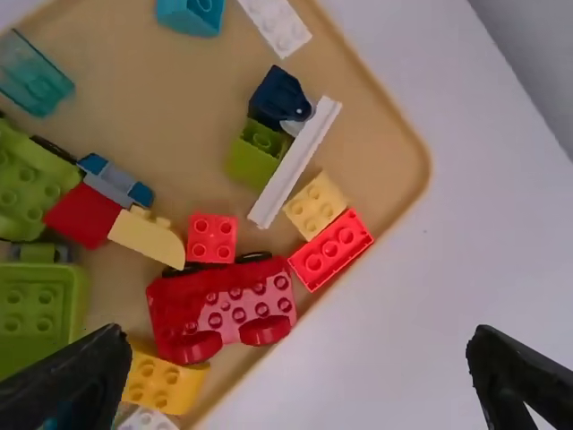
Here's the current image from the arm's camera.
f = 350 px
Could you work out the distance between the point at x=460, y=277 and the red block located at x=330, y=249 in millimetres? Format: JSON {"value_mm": 130}
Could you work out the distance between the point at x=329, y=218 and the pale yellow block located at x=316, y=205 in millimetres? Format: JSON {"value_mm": 14}
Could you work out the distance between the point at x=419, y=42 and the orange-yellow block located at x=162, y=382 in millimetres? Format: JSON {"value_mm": 329}
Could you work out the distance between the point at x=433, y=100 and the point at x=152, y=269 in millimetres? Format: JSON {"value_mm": 265}
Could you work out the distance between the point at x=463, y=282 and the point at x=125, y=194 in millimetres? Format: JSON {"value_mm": 281}
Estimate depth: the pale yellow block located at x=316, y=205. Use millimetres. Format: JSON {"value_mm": 252}
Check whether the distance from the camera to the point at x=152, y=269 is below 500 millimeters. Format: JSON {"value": true}
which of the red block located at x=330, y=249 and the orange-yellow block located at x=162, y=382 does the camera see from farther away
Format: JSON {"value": "red block"}
